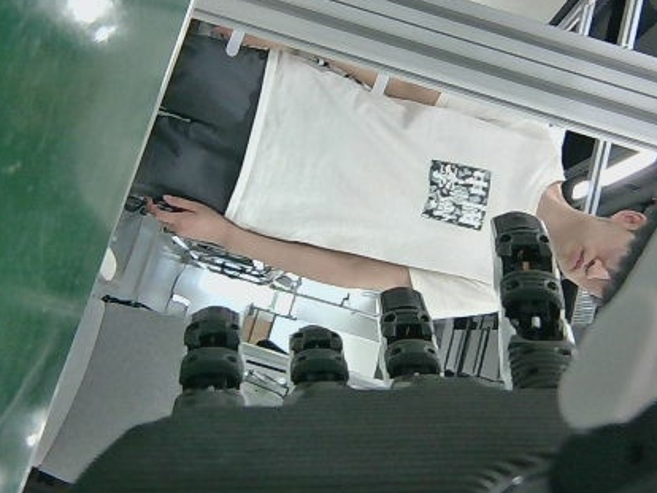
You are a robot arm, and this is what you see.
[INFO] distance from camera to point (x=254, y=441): 4.0 in
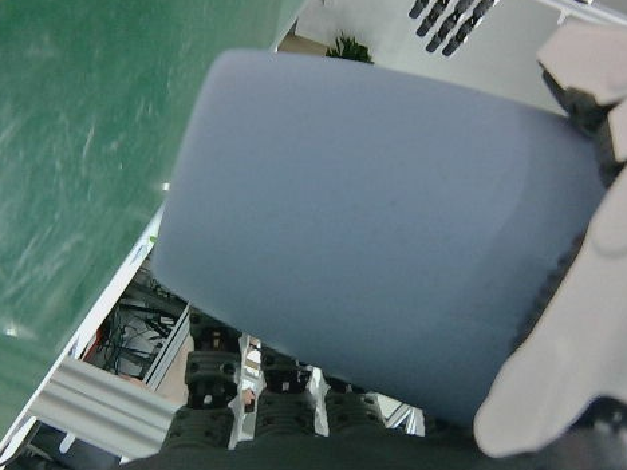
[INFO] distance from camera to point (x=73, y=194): 13.4 in
